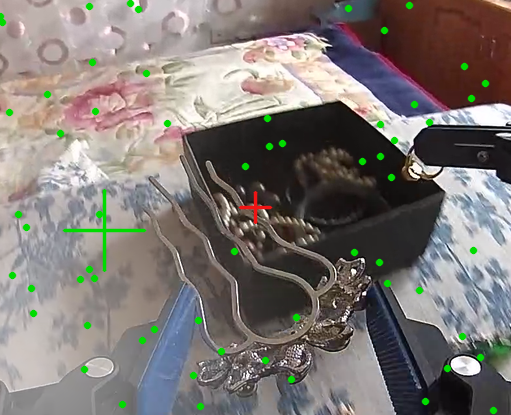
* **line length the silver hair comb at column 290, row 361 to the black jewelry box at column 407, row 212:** 0.12 meters
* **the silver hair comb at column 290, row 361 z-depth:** 0.12 meters
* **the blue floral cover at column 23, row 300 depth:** 0.24 meters
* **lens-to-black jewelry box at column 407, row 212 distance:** 0.21 meters
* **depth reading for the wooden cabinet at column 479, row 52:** 1.30 meters
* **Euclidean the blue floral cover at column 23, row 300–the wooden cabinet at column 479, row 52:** 1.62 meters
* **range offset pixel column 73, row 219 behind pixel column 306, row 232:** 0.04 meters
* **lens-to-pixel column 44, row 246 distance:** 0.27 meters
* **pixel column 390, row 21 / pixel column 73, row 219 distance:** 1.87 meters
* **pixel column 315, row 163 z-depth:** 0.30 meters
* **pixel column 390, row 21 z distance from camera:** 1.72 meters
